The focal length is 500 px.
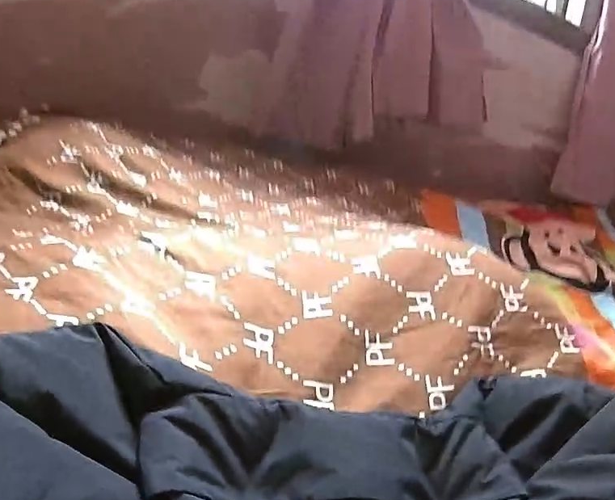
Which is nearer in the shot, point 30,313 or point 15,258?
point 30,313

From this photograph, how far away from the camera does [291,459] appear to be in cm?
25.4

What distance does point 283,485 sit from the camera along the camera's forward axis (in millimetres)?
242

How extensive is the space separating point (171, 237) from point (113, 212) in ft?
0.462

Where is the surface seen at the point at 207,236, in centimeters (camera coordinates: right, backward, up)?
(-10.3, -50.8, 1.6)

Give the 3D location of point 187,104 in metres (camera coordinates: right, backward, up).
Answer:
(-0.240, -0.999, 0.316)

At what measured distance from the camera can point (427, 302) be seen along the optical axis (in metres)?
0.468

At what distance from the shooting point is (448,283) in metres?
0.488

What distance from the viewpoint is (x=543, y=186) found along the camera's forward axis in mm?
1179

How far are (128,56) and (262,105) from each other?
0.296 m

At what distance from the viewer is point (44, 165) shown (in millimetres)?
612

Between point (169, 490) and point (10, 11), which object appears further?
point (10, 11)

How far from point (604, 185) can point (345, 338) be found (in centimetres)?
105.0

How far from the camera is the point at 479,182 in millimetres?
1150

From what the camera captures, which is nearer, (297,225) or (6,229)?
(6,229)

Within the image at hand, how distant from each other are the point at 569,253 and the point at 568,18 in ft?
2.080

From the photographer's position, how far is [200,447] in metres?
0.238

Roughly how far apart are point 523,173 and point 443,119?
11.49 inches

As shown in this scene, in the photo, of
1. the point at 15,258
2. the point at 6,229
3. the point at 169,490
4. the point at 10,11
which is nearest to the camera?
the point at 169,490

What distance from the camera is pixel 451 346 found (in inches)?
16.82

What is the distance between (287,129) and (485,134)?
476mm

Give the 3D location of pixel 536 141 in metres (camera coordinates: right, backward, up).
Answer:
(0.570, -1.138, 0.297)

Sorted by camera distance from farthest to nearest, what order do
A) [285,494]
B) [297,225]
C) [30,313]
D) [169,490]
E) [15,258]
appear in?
[297,225], [15,258], [30,313], [285,494], [169,490]
